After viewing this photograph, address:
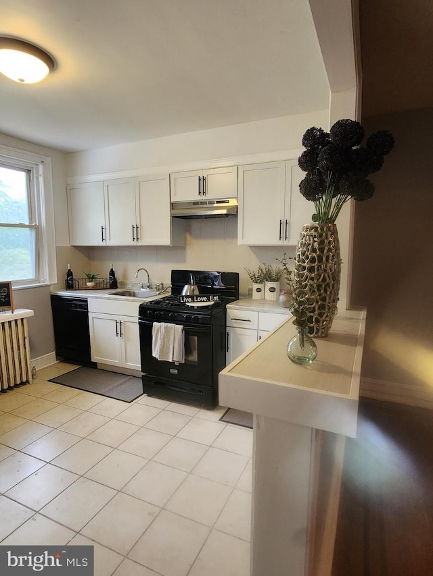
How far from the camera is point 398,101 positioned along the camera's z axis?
8.76 feet

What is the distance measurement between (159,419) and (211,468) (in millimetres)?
745

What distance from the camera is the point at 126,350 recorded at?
3363mm

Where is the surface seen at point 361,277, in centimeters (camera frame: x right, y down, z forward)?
(147, -10, 316)

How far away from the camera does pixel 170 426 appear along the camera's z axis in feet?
8.33

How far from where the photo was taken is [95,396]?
120 inches

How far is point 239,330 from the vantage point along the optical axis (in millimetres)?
2902

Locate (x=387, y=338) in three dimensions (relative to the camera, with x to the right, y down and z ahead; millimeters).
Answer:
(1698, 504, 3096)

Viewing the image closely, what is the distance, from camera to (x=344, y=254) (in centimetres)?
182

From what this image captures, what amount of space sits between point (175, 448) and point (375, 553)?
4.32 ft

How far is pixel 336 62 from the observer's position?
152 centimetres

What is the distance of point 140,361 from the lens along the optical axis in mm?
3275

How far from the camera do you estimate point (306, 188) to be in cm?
126

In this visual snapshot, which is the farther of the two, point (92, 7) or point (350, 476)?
point (350, 476)

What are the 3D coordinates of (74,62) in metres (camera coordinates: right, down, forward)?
(-0.92, -1.46, 2.02)

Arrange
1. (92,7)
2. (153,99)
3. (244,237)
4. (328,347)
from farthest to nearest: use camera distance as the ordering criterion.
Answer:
(244,237) → (153,99) → (92,7) → (328,347)

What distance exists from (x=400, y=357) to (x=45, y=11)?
370 centimetres

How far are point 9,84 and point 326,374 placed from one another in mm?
2847

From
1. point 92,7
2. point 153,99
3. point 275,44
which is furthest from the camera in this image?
point 153,99

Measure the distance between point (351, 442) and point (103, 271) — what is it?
348 cm

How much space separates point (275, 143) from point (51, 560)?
328cm

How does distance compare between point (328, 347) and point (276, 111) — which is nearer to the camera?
point (328, 347)

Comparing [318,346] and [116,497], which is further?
[116,497]
